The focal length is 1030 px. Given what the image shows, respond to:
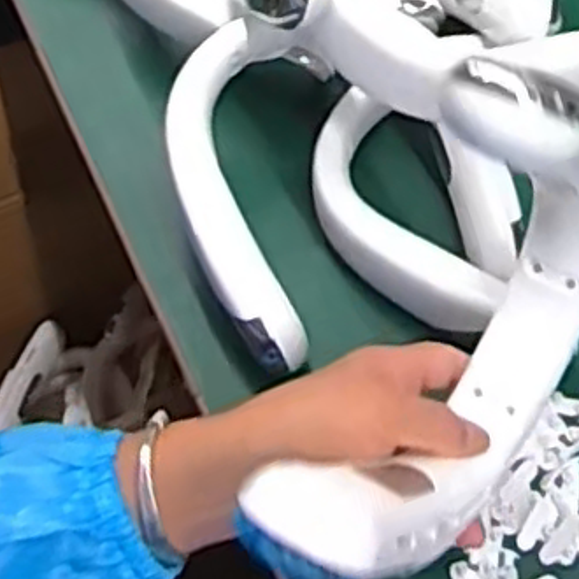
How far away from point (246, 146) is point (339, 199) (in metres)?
0.106

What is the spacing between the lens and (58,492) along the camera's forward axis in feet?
1.442

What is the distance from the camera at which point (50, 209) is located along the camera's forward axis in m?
1.318

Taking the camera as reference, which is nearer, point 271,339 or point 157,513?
point 157,513

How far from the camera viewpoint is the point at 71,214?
131.8cm

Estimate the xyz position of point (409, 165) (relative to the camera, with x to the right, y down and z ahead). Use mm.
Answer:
(77, -79, 648)

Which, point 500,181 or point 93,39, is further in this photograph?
point 93,39

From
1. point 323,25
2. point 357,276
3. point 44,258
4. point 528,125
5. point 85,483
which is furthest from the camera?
point 44,258

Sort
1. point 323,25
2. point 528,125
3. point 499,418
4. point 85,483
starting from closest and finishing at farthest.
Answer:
point 528,125, point 85,483, point 499,418, point 323,25

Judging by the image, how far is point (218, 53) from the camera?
61.0 cm

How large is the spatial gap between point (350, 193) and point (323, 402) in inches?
8.23

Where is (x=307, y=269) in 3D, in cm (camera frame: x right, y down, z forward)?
(1.2, -1.3, 63.9)

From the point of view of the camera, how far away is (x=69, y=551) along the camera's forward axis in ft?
1.439

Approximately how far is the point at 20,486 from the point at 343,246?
252mm

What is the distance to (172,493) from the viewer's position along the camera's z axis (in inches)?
17.47

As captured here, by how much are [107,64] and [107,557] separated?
1.300 feet

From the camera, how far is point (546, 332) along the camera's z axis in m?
0.489

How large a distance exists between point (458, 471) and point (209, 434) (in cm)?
11.2

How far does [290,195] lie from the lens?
667 millimetres

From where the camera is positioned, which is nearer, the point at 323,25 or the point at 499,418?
the point at 499,418

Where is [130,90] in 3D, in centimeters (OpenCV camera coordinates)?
(-11.1, -14.0, 72.0)

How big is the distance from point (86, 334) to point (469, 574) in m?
0.860

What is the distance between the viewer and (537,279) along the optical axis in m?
0.490
